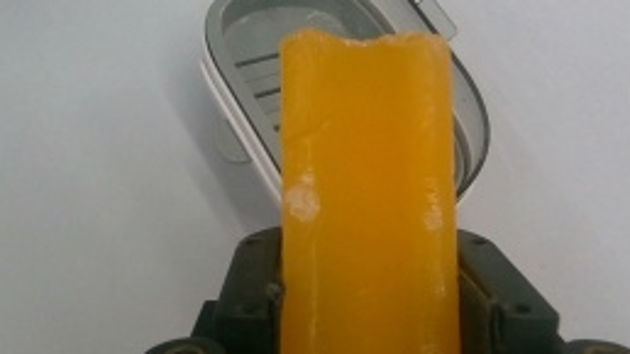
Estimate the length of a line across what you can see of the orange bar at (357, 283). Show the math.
True span ≈ 2.9 cm
Endpoints: (284, 285), (457, 281)
Span in the image = √((457 - 284)² + (285 - 281)²) = 173 px
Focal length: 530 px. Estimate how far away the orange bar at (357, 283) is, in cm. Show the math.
Depth = focal length · true span / span in the image = 530 · 2.9 / 173 = 8.9 cm
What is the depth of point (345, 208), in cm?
8.8
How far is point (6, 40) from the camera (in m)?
0.26
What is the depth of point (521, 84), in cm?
26.7
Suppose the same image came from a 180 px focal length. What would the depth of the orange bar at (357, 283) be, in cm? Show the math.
Depth = focal length · true span / span in the image = 180 · 2.9 / 173 = 3.0 cm
